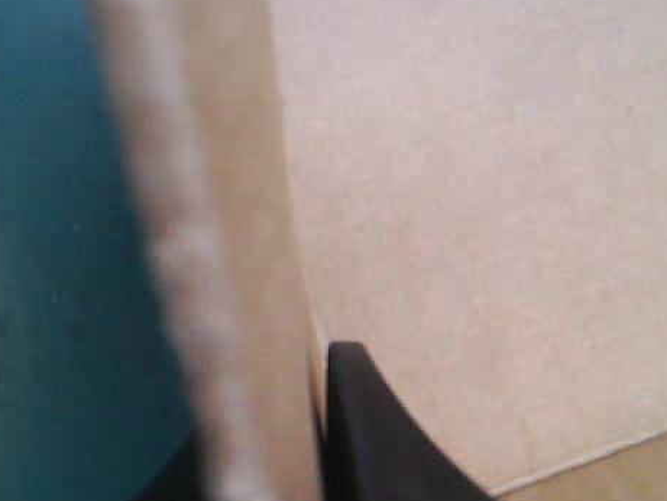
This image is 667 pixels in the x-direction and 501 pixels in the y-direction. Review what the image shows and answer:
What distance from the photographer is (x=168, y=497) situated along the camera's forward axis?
7.5 centimetres

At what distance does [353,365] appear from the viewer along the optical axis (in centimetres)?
10.7

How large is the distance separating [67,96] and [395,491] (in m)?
0.105

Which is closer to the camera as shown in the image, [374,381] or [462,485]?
[462,485]

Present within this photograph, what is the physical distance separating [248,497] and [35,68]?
10.2cm

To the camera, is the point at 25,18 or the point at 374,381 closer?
the point at 374,381

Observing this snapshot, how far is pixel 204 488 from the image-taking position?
0.251 ft

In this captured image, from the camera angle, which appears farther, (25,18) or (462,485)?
(25,18)

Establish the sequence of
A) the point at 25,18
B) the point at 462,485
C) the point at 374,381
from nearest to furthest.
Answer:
the point at 462,485
the point at 374,381
the point at 25,18

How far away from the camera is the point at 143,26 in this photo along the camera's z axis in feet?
0.464

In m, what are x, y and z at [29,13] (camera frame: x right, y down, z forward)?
(-0.060, -0.047, 0.138)

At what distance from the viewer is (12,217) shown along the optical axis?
14.4 centimetres

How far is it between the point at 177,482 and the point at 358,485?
1.9 cm

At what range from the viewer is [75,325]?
15.1 centimetres

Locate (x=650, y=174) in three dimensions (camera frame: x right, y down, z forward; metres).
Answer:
(0.081, -0.020, 0.189)

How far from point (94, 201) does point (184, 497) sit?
87 mm

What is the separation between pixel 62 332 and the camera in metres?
0.151

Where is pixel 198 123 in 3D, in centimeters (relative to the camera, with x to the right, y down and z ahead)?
(-2.8, -2.6, 14.6)

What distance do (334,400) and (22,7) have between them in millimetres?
101

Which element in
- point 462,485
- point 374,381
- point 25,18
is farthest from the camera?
point 25,18

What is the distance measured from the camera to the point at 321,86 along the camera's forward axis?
0.547 feet

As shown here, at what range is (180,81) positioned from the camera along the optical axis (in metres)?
0.144

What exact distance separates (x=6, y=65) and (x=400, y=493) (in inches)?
4.49
